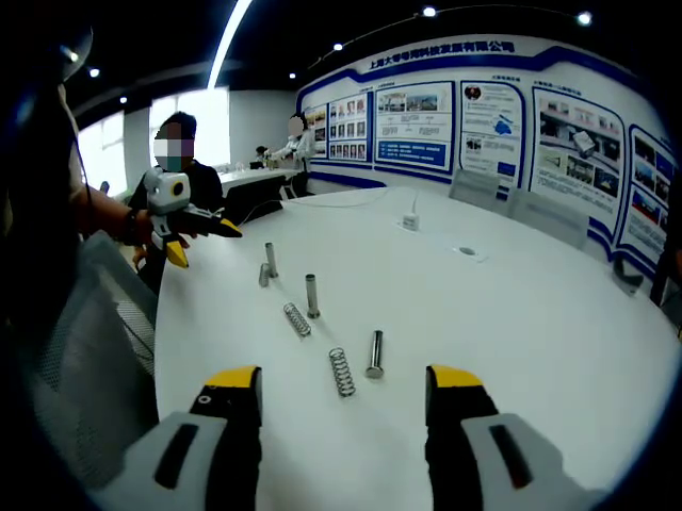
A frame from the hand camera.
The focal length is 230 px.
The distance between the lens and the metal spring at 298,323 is 0.256 m.
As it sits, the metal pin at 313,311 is 0.055 m tall.
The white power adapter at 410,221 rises 0.040 m from the table.
